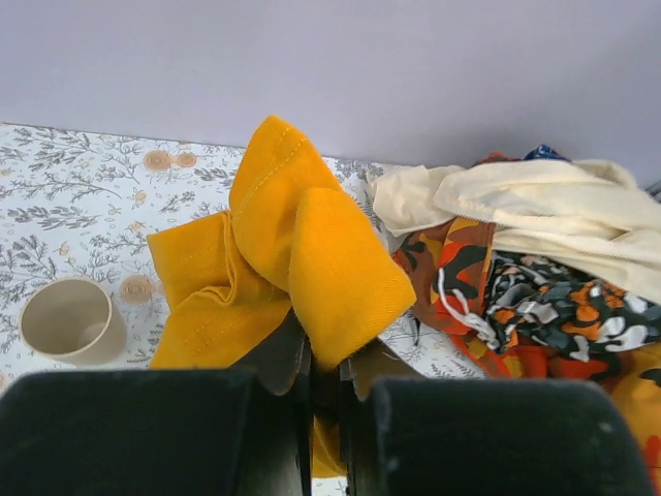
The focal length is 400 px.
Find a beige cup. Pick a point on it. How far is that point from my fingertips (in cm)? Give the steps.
Where the fingertips would meet: at (326, 304), depth ≈ 14.9 cm
Beige cup: at (72, 324), depth ≈ 43.1 cm
Forward = object depth - fingertip depth = 43.1 - 14.9 = 28.2 cm
Right of the fingertips ≈ -27.8 cm
Down from the fingertips ≈ 6.0 cm
Total distance = sqrt(forward^2 + right^2 + down^2) = sqrt(28.2^2 + (-27.8)^2 + 6.0^2) = 40.1 cm
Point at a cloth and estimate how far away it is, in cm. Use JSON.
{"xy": [334, 288], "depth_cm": 10.2}
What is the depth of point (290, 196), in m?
0.142
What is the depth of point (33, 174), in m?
0.542
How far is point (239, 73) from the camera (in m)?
0.502
